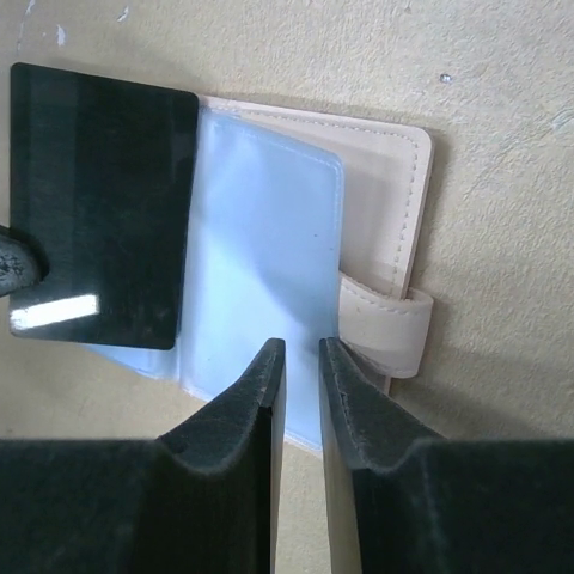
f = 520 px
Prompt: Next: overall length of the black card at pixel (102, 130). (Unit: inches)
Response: ~3.3 in

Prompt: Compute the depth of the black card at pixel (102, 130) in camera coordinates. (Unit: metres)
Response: ~0.158 m

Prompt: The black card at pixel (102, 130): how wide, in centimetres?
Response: ~5.5 cm

